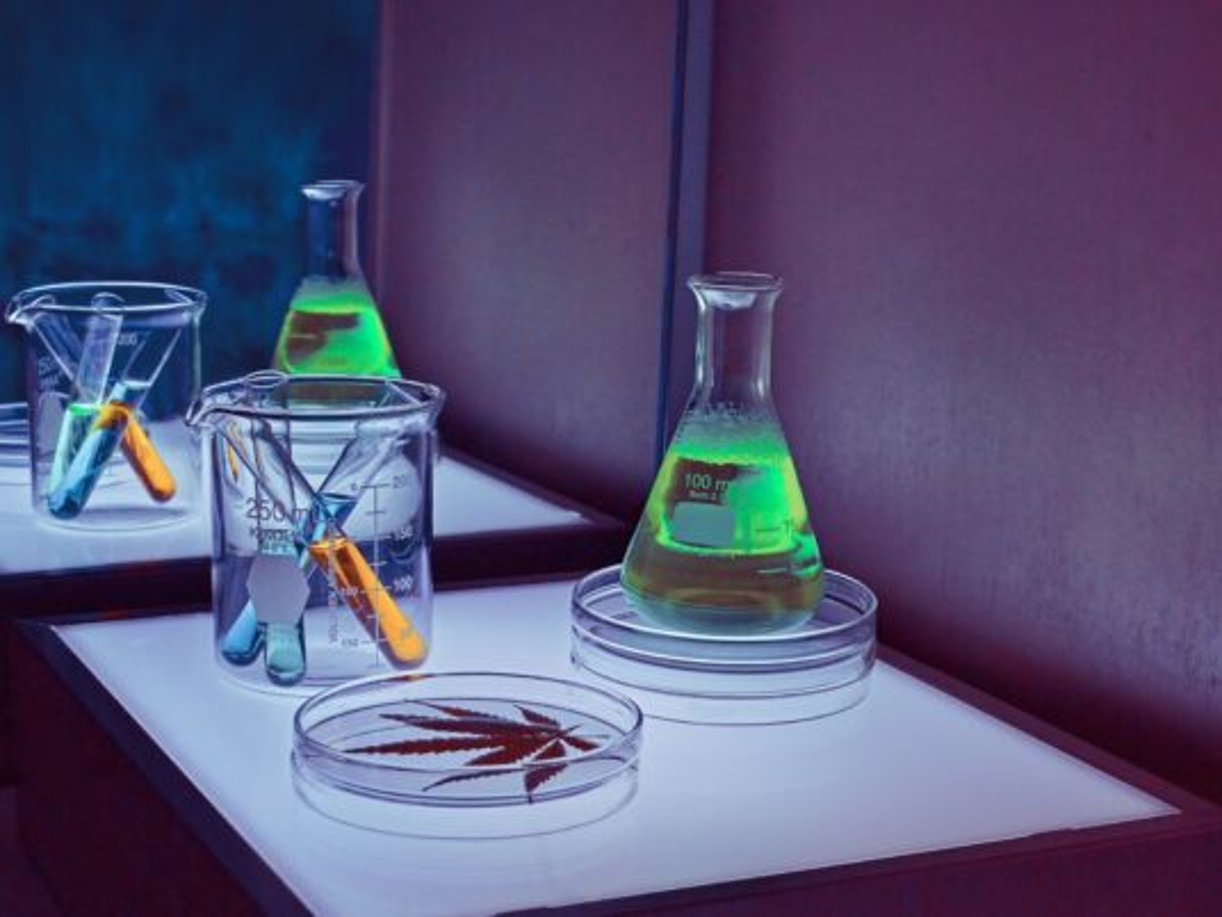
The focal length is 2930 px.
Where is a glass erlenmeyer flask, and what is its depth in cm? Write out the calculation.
Position in the image: (728, 484)
Opposite edges: (719, 630), (737, 274)
Span in the image = sqrt((737 - 719)**2 + (630 - 274)**2) = 356 px
Physical span ~ 10.5 cm
Depth = focal length * physical span / span in the image = 2930 * 10.5 / 356 = 86.4 cm
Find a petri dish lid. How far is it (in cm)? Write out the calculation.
Position in the image: (466, 751)
Opposite edges: (292, 756), (639, 751)
Span in the image = sqrt((639 - 292)**2 + (756 - 751)**2) = 347 px
Physical span ~ 9.3 cm
Depth = focal length * physical span / span in the image = 2930 * 9.3 / 347 = 78.5 cm
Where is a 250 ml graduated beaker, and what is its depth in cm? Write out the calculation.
Position in the image: (320, 525)
Opposite edges: (320, 377), (320, 683)
Span in the image = 683 - 377 = 306 px
Physical span ~ 9.1 cm
Depth = focal length * physical span / span in the image = 2930 * 9.1 / 306 = 87.1 cm
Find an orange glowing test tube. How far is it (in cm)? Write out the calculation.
Position in the image: (370, 601)
Opposite edges: (324, 539), (420, 662)
Span in the image = sqrt((420 - 324)**2 + (662 - 539)**2) = 156 px
Physical span ~ 4.6 cm
Depth = focal length * physical span / span in the image = 2930 * 4.6 / 156 = 86.4 cm
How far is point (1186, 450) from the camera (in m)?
0.824
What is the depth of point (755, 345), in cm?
87.6
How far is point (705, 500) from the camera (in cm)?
85.7
